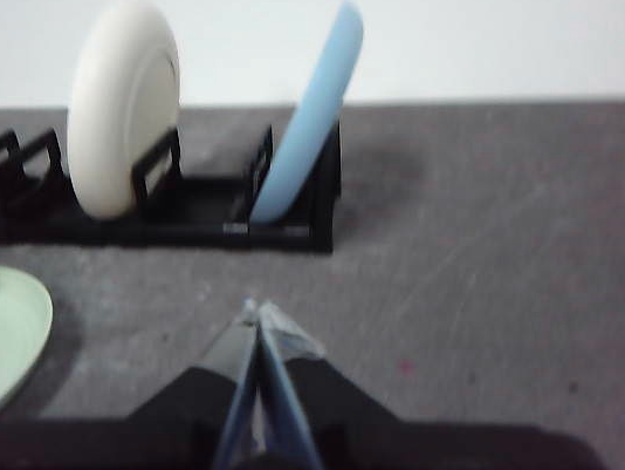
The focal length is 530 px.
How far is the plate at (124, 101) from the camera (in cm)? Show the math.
Physical size ≈ 18.0 cm
Edge pixels: (101, 218), (145, 2)
Size in pixels = √((145 - 101)² + (218 - 2)²) = 220 px
Depth = focal length × physical size / size in pixels = 530 × 18.0 / 220 = 43.4 cm
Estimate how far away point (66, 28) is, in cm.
80.9
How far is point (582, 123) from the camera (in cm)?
61.8
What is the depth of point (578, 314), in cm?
34.6
